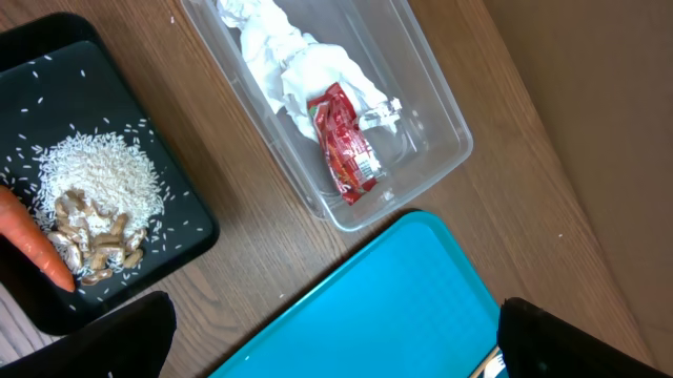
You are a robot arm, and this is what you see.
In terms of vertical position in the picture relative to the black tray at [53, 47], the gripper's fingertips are further down.
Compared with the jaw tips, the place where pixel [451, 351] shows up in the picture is lower.
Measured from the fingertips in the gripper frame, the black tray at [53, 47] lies 0.293m left, 0.051m up and 0.305m forward.
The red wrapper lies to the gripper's right.
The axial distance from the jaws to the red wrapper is 0.299m.
